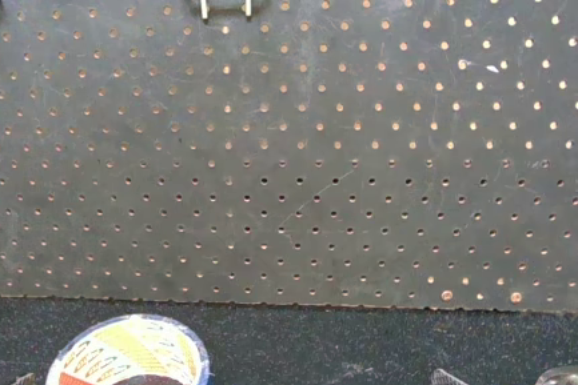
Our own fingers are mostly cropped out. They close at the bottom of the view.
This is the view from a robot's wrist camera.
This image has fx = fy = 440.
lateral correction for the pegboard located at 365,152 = Right 8.6 centimetres
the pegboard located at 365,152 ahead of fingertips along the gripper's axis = 22.5 centimetres
